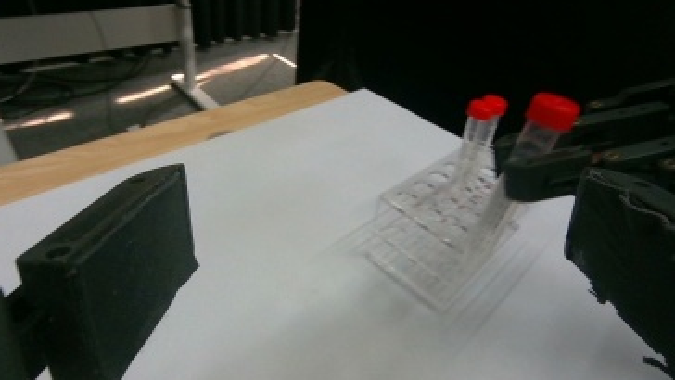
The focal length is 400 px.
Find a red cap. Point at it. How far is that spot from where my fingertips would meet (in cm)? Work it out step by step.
Where the fingertips would meet: pixel (378, 191), depth ≈ 11.2 cm
Red cap: pixel (553, 112), depth ≈ 18.5 cm
Ahead = object depth − fingertip depth = 18.5 − 11.2 = 7.3 cm
Right of the fingertips ≈ 8.8 cm
Down from the fingertips ≈ -3.2 cm
Distance = √(ahead² + right² + down²) = √(7.3² + 8.8² + (-3.2)²) = 11.9 cm
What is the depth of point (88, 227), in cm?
6.4
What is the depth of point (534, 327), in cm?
32.3
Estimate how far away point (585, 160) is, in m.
0.188
